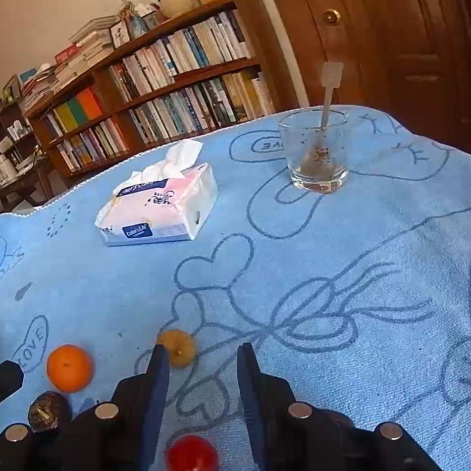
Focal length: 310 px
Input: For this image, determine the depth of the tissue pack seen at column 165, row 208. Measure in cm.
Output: 29.7 centimetres
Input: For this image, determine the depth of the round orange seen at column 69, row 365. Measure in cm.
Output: 21.5 centimetres
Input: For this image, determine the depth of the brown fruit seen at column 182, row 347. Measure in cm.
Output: 20.2 centimetres
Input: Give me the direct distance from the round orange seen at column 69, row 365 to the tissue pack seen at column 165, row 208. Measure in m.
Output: 0.172 metres
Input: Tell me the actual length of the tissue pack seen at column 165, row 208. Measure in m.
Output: 0.140 metres
